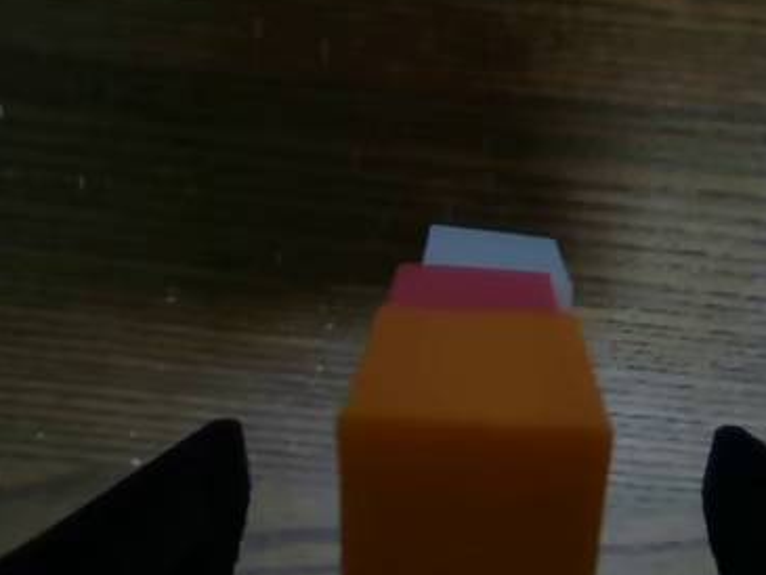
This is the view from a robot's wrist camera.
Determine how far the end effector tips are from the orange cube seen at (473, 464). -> I'd put it at 3.6 centimetres.
